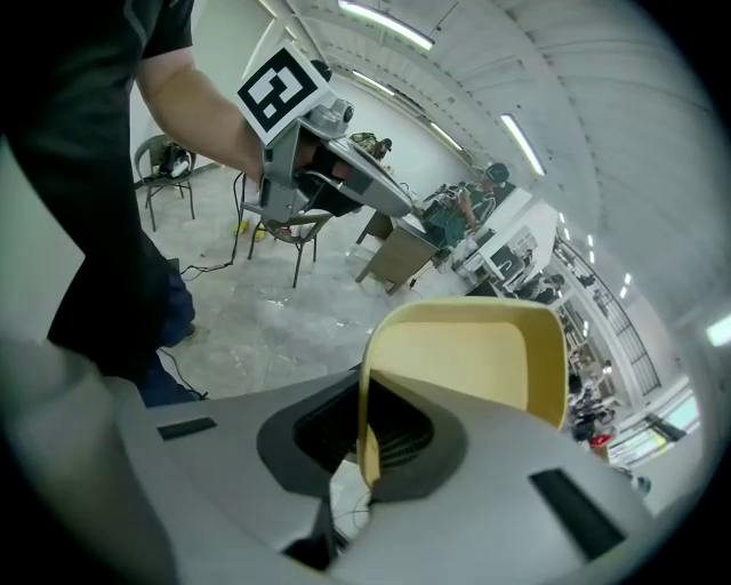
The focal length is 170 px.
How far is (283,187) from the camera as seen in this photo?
0.148 metres

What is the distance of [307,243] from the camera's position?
1691 mm

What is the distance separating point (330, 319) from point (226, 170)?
2.627 metres

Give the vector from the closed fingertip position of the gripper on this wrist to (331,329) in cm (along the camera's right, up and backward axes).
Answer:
(-26.1, -24.4, -113.6)

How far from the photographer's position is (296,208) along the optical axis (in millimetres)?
165

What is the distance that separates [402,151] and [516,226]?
3636mm

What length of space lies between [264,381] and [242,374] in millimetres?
126

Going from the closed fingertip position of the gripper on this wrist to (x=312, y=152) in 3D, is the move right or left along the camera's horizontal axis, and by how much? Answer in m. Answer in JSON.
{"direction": "left", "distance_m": 0.042}

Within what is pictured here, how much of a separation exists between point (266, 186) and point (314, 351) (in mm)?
1088

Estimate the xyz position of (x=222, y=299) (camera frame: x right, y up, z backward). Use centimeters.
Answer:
(-94.8, -6.8, -92.5)

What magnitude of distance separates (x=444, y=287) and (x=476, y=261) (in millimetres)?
1364

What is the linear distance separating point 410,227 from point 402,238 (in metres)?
0.126

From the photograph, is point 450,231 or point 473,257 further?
point 473,257

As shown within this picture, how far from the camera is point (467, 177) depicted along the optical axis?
14.156ft

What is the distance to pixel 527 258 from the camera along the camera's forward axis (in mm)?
3367

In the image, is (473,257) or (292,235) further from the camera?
(473,257)

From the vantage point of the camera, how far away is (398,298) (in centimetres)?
190.4

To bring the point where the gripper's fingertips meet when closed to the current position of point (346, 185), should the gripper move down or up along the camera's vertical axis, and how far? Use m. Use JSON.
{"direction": "up", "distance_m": 0.147}

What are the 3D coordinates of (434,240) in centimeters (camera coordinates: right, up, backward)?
(61.3, 45.1, -149.9)

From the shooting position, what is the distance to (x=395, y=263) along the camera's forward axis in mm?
1548

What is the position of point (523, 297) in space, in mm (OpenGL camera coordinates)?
(2177, -114, -1929)

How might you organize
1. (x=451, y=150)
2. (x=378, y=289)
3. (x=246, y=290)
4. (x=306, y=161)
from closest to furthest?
(x=306, y=161) → (x=246, y=290) → (x=378, y=289) → (x=451, y=150)

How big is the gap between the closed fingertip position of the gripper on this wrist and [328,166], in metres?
0.169

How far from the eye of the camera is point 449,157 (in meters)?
4.025

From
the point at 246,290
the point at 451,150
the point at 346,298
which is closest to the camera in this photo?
the point at 246,290

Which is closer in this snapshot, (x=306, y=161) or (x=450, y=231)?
(x=306, y=161)

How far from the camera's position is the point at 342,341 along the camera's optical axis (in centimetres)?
122.8
